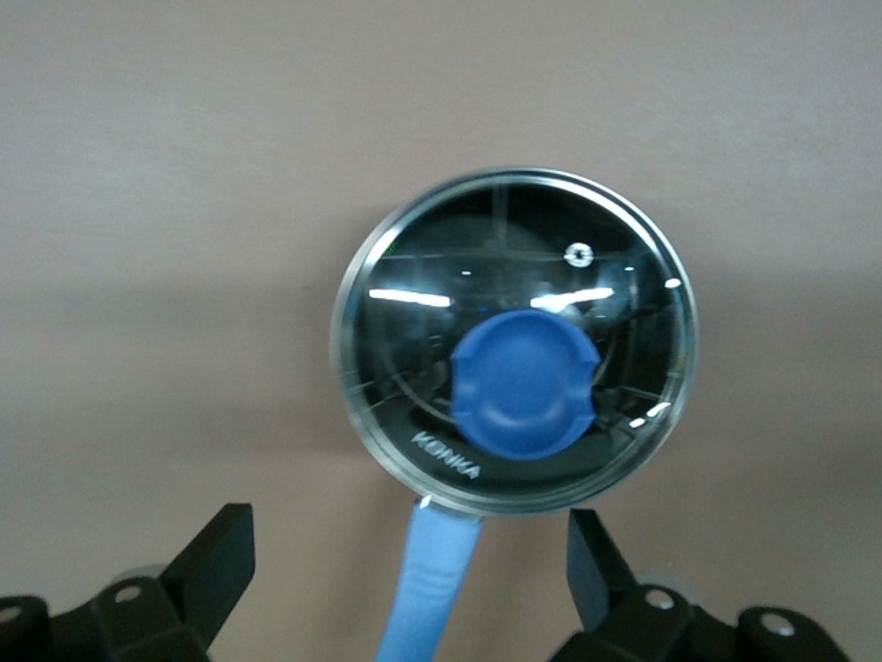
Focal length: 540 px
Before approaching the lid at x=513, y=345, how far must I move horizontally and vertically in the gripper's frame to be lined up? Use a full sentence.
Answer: The gripper should go 3.7 cm to the right and 5.5 cm up.
